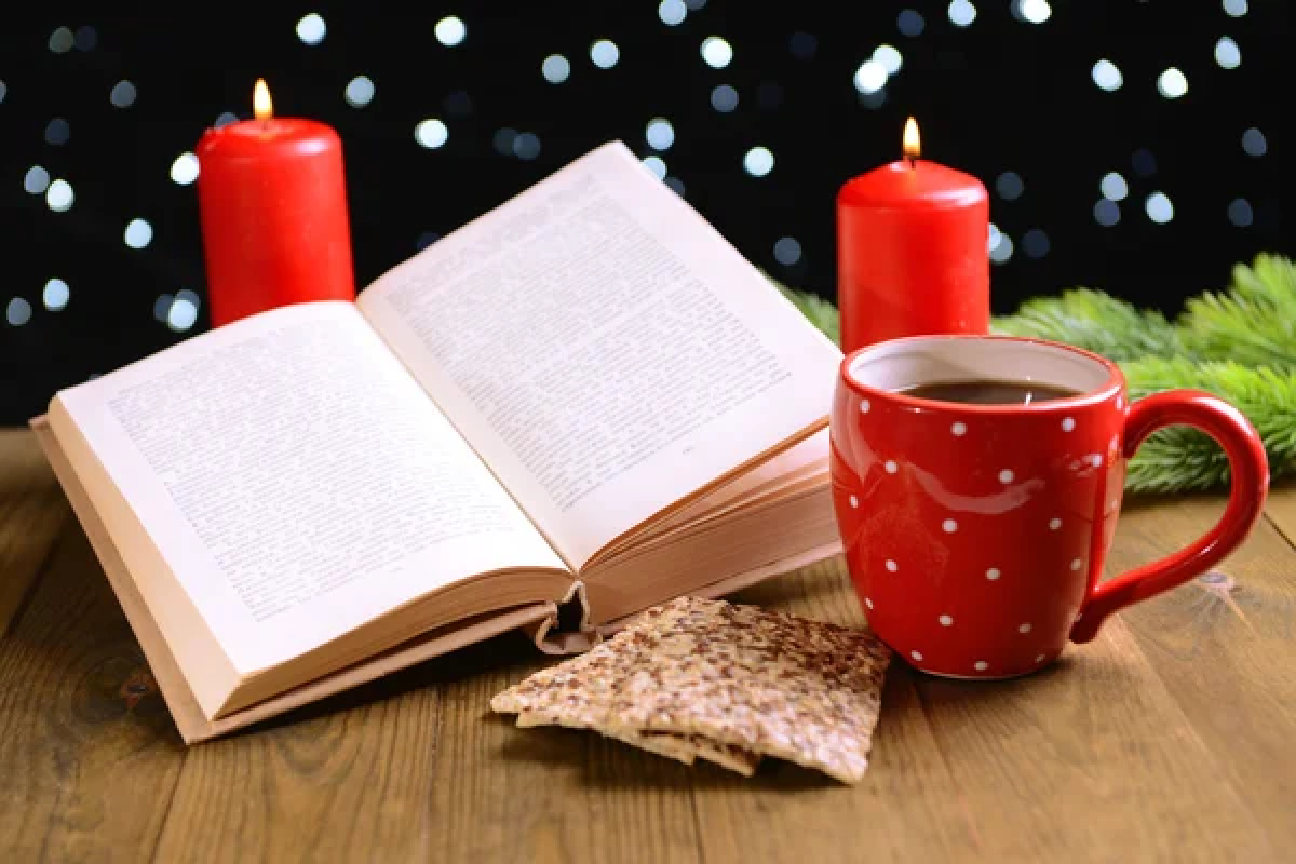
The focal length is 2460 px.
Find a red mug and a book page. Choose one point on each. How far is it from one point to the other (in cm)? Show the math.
Red mug: pixel (1007, 500), depth: about 66.3 cm
Book page: pixel (299, 480), depth: about 73.8 cm
Gap in the image plane: about 20.2 cm
Depth gap = 73.8 - 66.3 = 7.5 cm
Distance = sqrt(gap in the image plane^2 + depth gap^2) = sqrt(20.2^2 + 7.5^2) = 21.5 cm
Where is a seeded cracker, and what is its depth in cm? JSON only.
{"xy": [726, 685], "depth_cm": 67.3}
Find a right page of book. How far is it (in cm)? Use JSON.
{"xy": [605, 351], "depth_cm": 77.4}
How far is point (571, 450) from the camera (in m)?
0.75
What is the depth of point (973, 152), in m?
1.01
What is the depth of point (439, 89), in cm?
100.3
